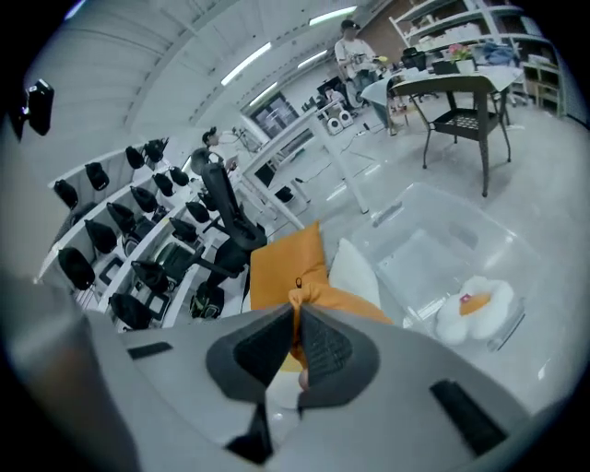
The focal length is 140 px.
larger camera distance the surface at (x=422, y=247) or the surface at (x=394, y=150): surface at (x=394, y=150)
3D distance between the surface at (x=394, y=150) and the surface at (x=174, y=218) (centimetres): 226.4
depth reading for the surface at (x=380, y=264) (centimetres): 72.1
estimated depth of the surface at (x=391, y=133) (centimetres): 145.9
